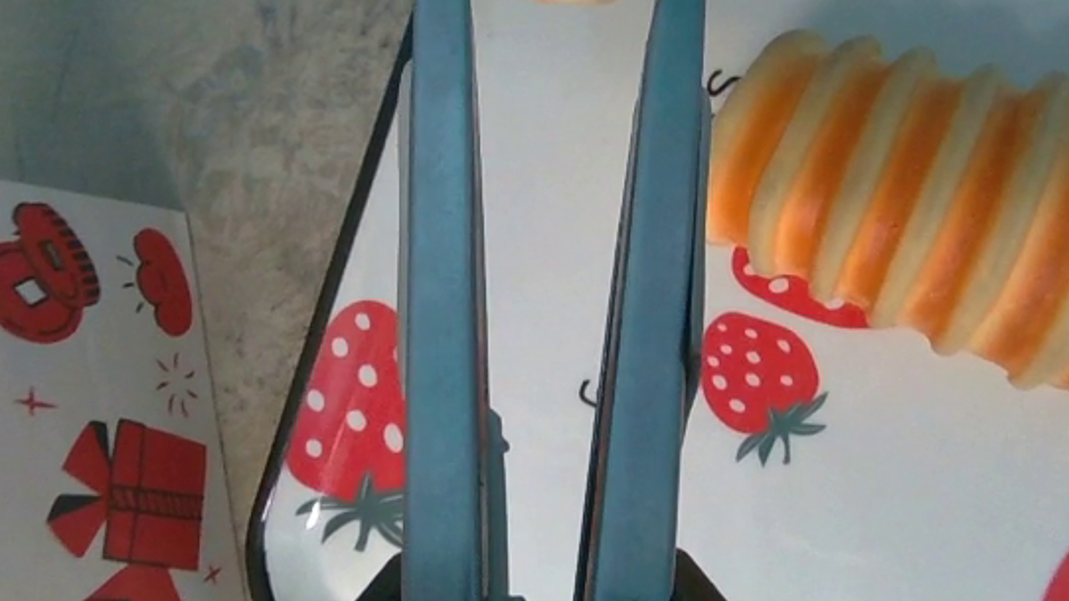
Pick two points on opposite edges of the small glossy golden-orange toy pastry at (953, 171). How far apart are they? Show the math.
Real size ≈ 6.0 cm
Opposite edges: (923, 333), (972, 73)
Size in pixels = √((972 - 923)² + (333 - 73)²) = 265 px
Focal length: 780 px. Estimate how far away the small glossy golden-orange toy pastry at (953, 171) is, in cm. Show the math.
Depth = focal length × real size / size in pixels = 780 × 6.0 / 265 = 17.7 cm
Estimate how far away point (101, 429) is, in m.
0.261
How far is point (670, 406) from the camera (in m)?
0.085
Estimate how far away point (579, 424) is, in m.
0.243
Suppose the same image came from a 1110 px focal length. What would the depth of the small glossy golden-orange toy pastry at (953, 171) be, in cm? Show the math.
Depth = focal length × real size / size in pixels = 1110 × 6.0 / 265 = 25.1 cm
